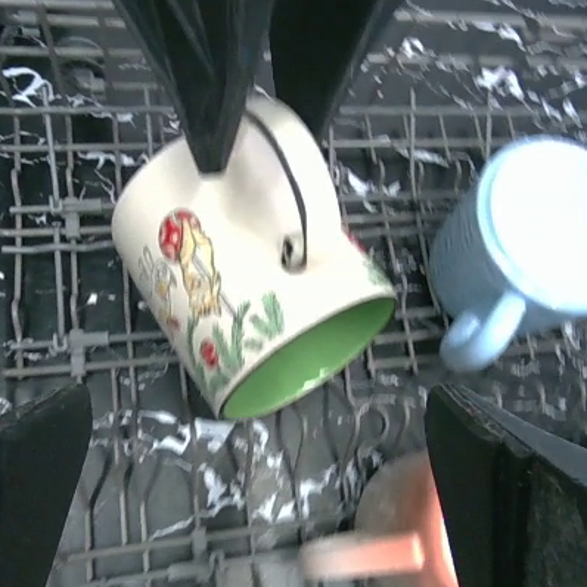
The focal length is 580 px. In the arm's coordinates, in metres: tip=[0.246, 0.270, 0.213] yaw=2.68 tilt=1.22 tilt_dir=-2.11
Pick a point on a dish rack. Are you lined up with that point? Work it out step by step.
Dish rack: pixel (195, 508)
Going straight down, the gripper lands at: (201, 469)
Gap right in the picture: about -0.004 m
Gap up in the picture: about -0.021 m
Picture right, in the arm's axes = (cos(yaw), sin(yaw)) = (cos(2.68), sin(2.68)) = (-0.895, 0.445)
Picture up, in the arm's axes = (-sin(yaw), cos(yaw)) = (-0.445, -0.895)
Move = gap right * picture right + gap up * picture up = -0.004 * (-0.895, 0.445) + (-0.021) * (-0.445, -0.895) = (0.013, 0.017) m
Goal = tip + move = (0.246, 0.270) + (0.013, 0.017) = (0.259, 0.287) m
Distance to move = sqrt(0.013^2 + 0.017^2) = 0.021 m
Lined up (within 0.02 m)? 0.021 >= 0.02, so no
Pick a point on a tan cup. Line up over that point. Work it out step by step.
Tan cup: pixel (396, 547)
Going straight down, the gripper lands at: (201, 469)
Gap right in the picture: about 0.080 m
Gap up in the picture: about -0.042 m
Picture right, in the arm's axes = (cos(yaw), sin(yaw)) = (cos(2.68), sin(2.68)) = (-0.895, 0.445)
Picture up, in the arm's axes = (-sin(yaw), cos(yaw)) = (-0.445, -0.895)
Move = gap right * picture right + gap up * picture up = 0.080 * (-0.895, 0.445) + (-0.042) * (-0.445, -0.895) = (-0.053, 0.073) m
Goal = tip + move = (0.246, 0.270) + (-0.053, 0.073) = (0.193, 0.343) m
Distance to move = sqrt((-0.053)^2 + 0.073^2) = 0.090 m
Lined up before the move (within 0.02 m)? 0.090 >= 0.02, so no
